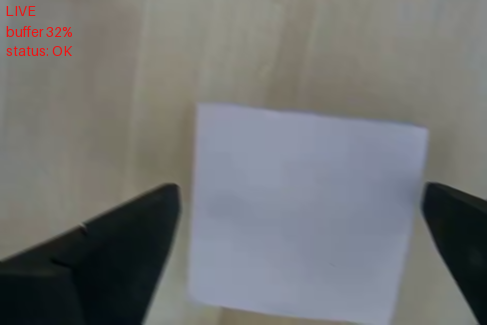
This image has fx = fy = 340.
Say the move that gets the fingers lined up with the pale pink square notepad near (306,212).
Correction is 3 millimeters right and 3 millimeters down.

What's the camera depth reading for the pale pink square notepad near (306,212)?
109 millimeters from the camera.

